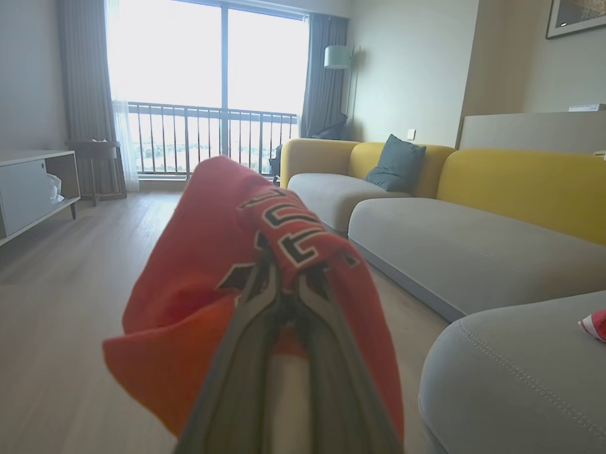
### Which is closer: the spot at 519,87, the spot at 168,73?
the spot at 519,87

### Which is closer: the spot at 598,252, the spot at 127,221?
the spot at 598,252

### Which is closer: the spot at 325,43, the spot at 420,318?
the spot at 420,318

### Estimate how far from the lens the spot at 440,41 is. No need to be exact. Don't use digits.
two hundred thirty-three centimetres

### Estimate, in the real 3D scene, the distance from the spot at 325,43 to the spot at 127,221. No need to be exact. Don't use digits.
two hundred ninety-nine centimetres

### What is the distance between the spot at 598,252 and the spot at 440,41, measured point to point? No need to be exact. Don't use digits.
two hundred three centimetres

